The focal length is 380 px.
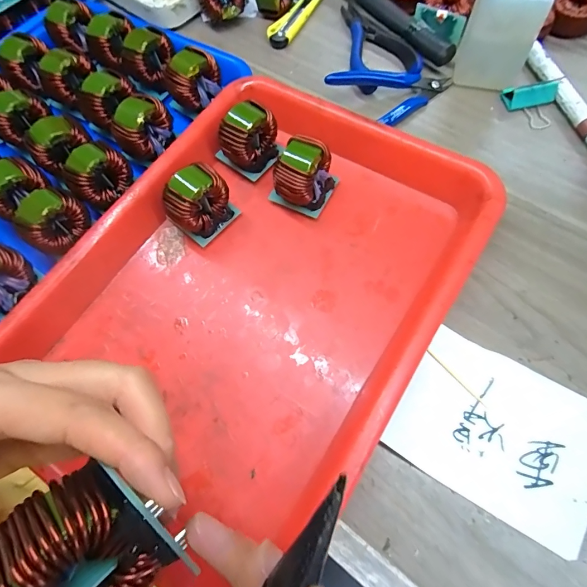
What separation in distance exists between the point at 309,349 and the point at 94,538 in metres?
0.180

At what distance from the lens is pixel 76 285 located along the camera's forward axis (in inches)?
11.19

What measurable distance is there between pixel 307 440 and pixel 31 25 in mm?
498

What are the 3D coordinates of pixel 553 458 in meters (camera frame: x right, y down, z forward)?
(0.162, 0.103, 0.237)

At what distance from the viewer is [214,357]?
0.903 ft

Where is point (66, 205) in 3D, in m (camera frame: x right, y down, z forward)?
(-0.172, -0.066, 0.287)

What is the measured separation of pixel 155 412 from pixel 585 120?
405 millimetres

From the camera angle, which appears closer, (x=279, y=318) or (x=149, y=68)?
(x=279, y=318)

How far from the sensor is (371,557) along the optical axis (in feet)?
0.728

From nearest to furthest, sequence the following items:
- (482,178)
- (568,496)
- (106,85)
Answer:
1. (568,496)
2. (482,178)
3. (106,85)

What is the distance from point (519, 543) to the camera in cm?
22.1

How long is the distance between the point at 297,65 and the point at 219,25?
113mm

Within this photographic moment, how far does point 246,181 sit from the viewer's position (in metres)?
0.336

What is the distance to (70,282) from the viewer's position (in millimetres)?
281

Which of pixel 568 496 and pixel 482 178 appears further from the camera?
pixel 482 178

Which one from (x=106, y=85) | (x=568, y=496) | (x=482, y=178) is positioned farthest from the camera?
(x=106, y=85)

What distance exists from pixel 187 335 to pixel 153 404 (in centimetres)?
14.7

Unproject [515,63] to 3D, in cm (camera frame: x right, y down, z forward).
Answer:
(19.7, -20.5, 33.8)

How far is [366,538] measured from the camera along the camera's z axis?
227 millimetres

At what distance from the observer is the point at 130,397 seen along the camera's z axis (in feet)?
0.453

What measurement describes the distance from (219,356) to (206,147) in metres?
0.181

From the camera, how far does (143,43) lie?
0.345 meters

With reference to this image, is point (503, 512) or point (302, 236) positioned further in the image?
point (302, 236)
